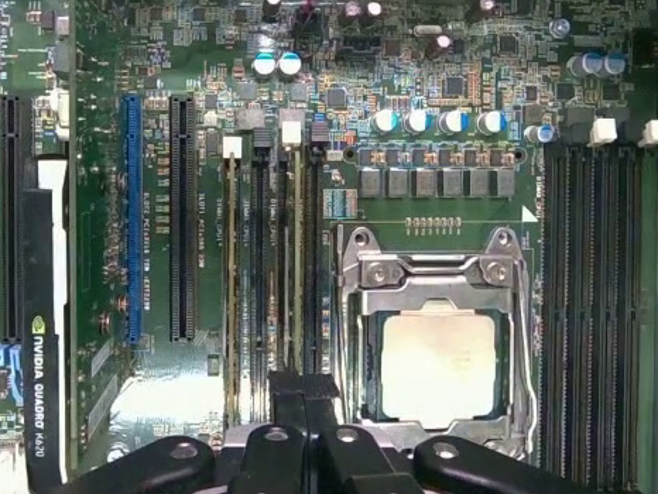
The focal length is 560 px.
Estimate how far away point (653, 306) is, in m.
0.220
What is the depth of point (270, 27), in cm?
21.2
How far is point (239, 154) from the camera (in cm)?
19.3
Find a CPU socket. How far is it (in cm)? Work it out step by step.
Pixel: (438, 322)
Edges: (343, 342), (530, 342)
Size in the image = 530 − 343 = 187 px
Actual size ≈ 7.2 cm
Depth = focal length × actual size ÷ size in the image = 560 × 7.2 ÷ 187 = 21.6 cm
